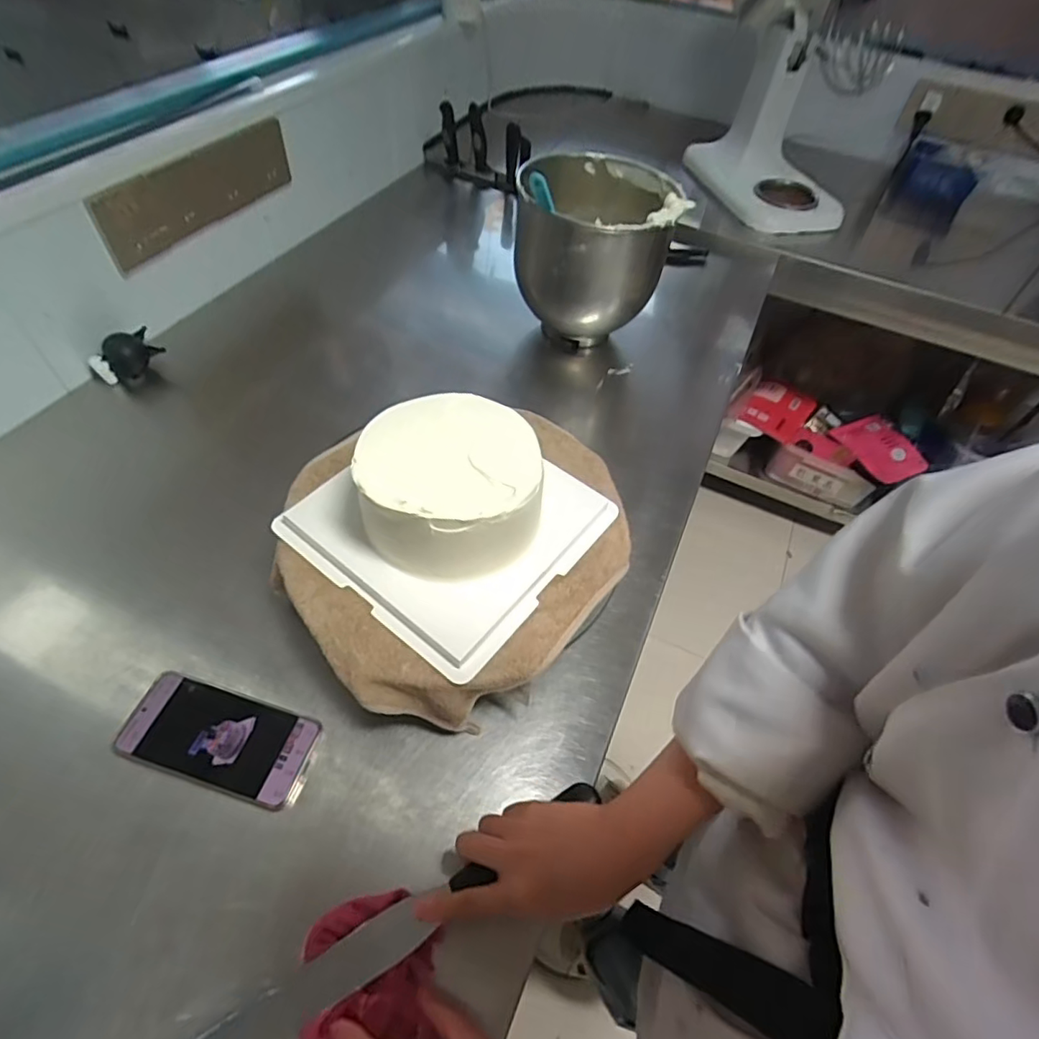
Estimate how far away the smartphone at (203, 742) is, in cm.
48.4
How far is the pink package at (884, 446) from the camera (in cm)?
143.7
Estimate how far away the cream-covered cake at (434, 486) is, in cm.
47.3
